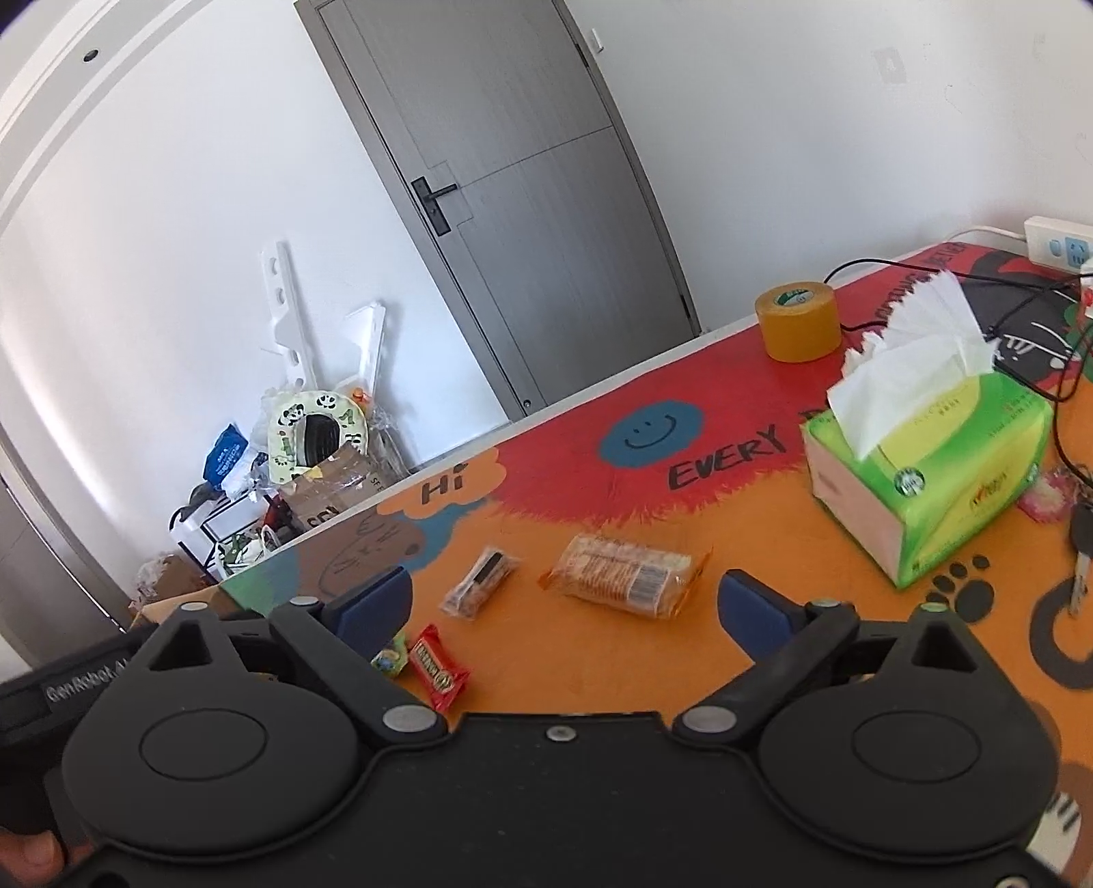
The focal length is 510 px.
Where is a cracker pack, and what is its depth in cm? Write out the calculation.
Pixel: (626, 576)
Edges: (617, 608), (628, 542)
Size in the image = sqrt((628 - 617)**2 + (608 - 542)**2) = 67 px
Actual size ~ 4.0 cm
Distance = focal length * actual size / size in the image = 510 * 4.0 / 67 = 30.4 cm
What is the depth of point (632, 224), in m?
1.763
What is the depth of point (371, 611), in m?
0.111
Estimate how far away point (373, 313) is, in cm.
165.3
